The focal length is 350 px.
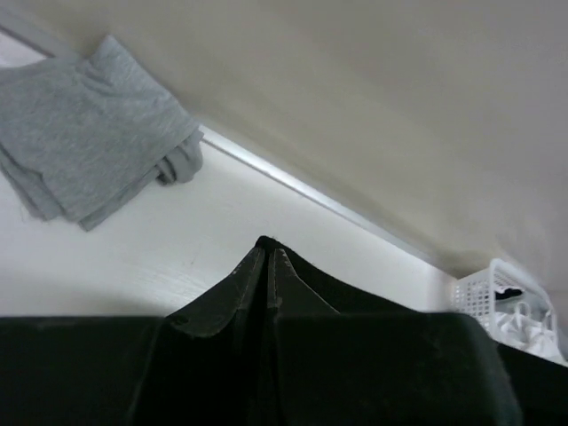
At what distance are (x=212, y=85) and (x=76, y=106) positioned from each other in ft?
0.531

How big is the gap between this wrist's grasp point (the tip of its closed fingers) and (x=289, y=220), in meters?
0.408

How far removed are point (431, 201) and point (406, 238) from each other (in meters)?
0.150

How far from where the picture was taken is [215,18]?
1.163 feet

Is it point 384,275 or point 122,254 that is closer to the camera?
point 122,254

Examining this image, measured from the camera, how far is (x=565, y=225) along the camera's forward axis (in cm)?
52.4

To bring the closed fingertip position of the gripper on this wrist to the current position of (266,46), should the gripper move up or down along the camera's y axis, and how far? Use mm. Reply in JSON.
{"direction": "up", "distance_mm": 201}

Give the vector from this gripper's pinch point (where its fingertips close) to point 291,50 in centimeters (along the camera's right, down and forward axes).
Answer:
(2.0, -19.5, 21.6)

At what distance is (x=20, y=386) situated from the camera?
30 mm

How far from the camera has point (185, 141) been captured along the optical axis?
1.496 feet

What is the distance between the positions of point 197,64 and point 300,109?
138mm

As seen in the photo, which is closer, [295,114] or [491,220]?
[295,114]

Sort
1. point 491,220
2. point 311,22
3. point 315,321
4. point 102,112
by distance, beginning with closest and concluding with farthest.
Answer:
point 315,321 < point 311,22 < point 102,112 < point 491,220

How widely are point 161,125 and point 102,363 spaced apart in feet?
1.481

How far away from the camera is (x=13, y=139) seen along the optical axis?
35.2 cm

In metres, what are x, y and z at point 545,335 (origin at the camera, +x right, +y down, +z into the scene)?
(0.540, 0.236, 0.690)

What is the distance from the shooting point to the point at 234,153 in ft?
1.735

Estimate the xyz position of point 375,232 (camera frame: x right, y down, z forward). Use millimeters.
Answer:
(187, 29, 658)

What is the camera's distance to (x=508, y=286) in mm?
736

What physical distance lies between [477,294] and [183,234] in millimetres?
599

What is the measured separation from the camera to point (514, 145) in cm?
40.3

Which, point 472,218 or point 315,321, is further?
point 472,218

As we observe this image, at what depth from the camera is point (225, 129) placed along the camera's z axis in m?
0.517

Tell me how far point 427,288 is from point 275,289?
2.279ft

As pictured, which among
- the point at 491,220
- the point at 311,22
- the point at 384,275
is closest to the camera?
the point at 311,22

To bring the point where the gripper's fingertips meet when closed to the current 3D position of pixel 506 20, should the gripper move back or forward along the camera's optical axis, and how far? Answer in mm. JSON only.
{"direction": "forward", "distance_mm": 136}

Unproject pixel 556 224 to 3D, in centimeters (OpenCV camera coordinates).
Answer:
(42.8, 0.9, 52.5)
